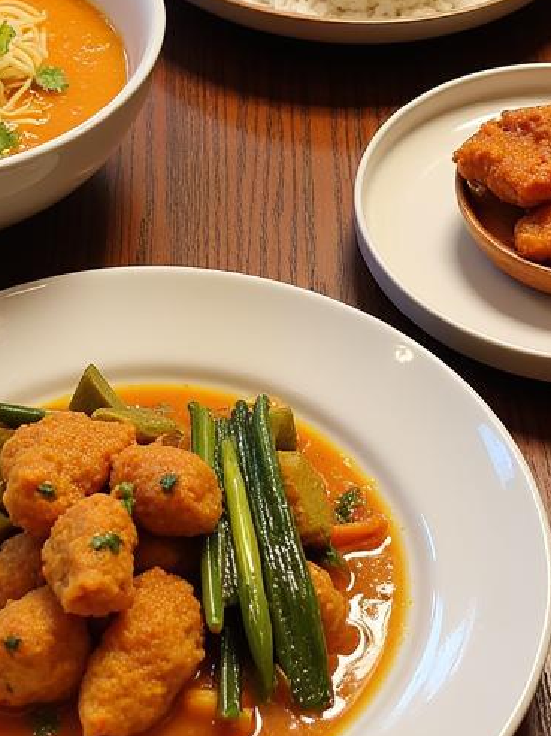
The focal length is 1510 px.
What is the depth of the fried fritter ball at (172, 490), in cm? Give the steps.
Edge pixels: (112, 490), (221, 490)
Actual size ≈ 3.0 cm
Size in pixels = 221 − 112 = 109 px
Distance = focal length × actual size ÷ size in pixels = 1510 × 3.0 ÷ 109 = 41.6 cm
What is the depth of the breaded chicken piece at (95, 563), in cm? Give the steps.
Edge pixels: (96, 493), (96, 618)
Actual size ≈ 3.3 cm
Size in pixels = 618 − 493 = 125 px
Distance = focal length × actual size ÷ size in pixels = 1510 × 3.3 ÷ 125 = 39.9 cm
